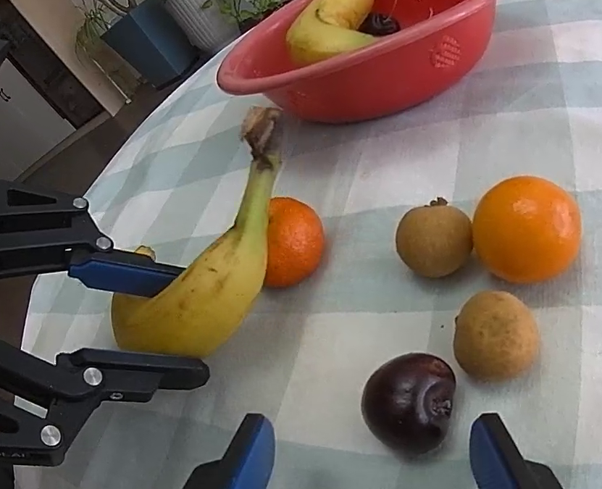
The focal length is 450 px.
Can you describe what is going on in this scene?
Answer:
A robot gripper on the left is holding a banana over a table covered with a checked cloth. Several other round fruits lie on the cloth, and a bowl with more fruit sits behind them. Potted plants can be seen in the background.
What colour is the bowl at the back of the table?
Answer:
Red
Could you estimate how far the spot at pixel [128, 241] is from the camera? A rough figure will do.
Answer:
32cm
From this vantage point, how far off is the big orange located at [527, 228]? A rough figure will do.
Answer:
12cm
